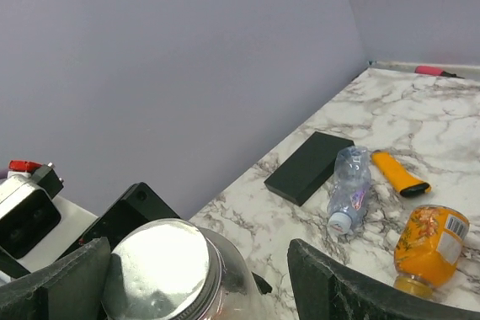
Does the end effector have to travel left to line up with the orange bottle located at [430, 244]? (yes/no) no
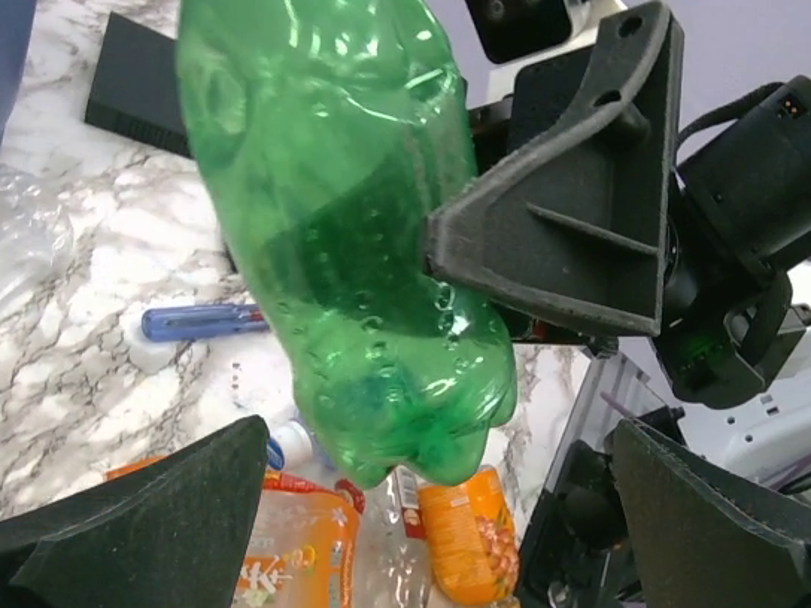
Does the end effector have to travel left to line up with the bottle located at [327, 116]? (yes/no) yes
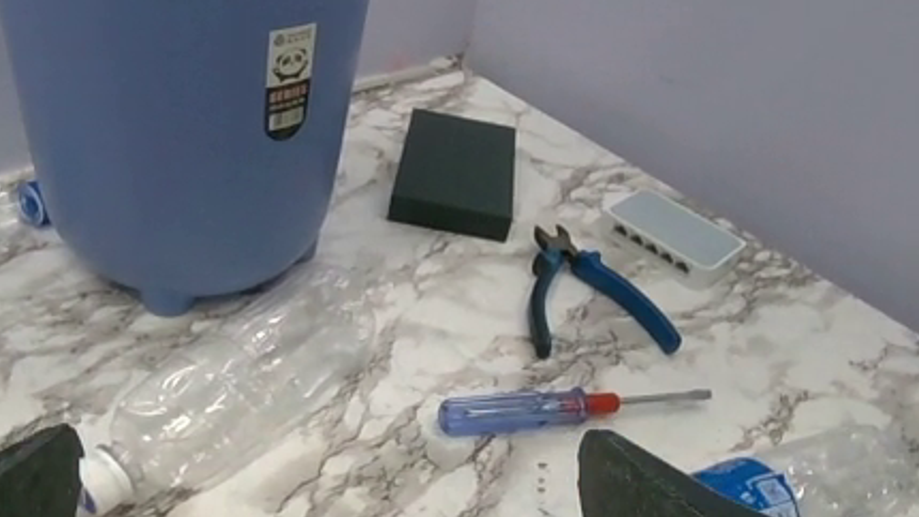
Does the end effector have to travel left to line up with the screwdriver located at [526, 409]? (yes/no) no
